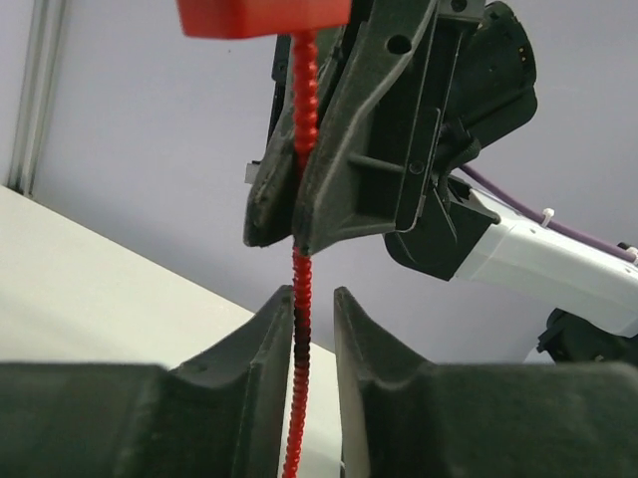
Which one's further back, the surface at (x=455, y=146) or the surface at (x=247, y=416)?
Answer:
surface at (x=455, y=146)
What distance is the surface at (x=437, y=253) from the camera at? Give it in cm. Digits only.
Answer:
25.4
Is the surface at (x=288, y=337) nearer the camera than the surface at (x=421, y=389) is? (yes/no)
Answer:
No
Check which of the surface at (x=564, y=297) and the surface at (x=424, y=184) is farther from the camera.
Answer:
surface at (x=564, y=297)
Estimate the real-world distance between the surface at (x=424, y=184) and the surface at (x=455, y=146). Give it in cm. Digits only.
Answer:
9.9
